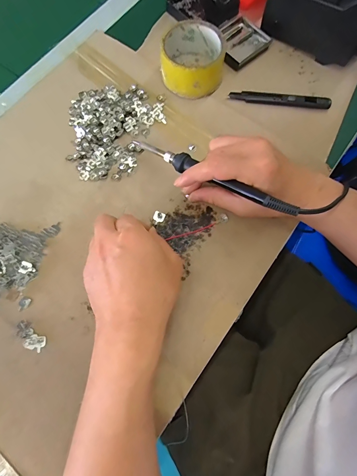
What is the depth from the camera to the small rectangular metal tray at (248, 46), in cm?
41.3
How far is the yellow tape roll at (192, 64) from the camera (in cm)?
38.4
